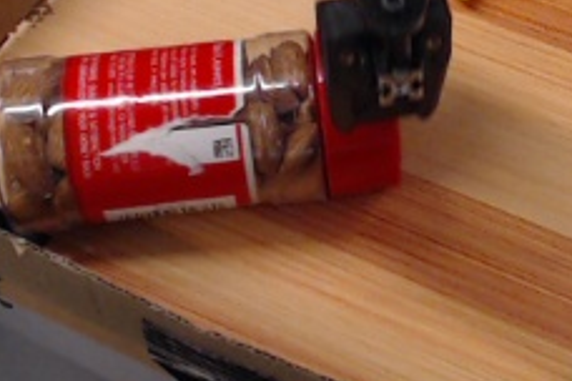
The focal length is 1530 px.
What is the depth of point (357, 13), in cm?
34.0
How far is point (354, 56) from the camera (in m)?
0.340
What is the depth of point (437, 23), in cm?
34.0
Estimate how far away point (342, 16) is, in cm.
34.0
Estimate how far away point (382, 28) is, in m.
0.321
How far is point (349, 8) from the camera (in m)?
0.341
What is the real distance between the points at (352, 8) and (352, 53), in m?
0.010
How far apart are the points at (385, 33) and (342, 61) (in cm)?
2.2
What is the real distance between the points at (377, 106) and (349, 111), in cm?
1.6
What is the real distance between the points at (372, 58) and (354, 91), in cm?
1.3
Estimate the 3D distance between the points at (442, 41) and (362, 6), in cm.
2.0
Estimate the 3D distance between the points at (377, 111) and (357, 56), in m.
0.043
